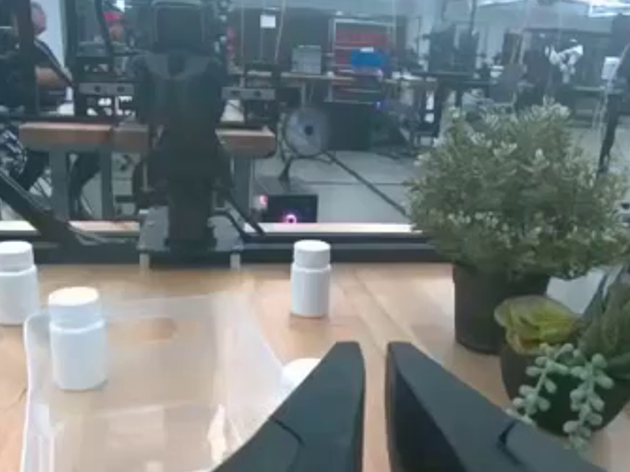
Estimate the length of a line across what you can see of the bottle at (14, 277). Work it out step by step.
Physical span ≈ 7.4 cm
Edge pixels: (14, 242), (14, 323)
Span in the image = 323 − 242 = 81 px
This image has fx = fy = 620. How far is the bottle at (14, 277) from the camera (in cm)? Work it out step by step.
Distance from the camera = focal length × physical span ÷ span in the image = 620 × 7.4 ÷ 81 = 56.6 cm
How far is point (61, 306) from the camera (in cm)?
44.0
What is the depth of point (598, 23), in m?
4.14
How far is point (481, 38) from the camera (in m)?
4.23
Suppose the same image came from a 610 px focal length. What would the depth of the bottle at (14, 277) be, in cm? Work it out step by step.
Distance from the camera = focal length × physical span ÷ span in the image = 610 × 7.4 ÷ 81 = 55.7 cm
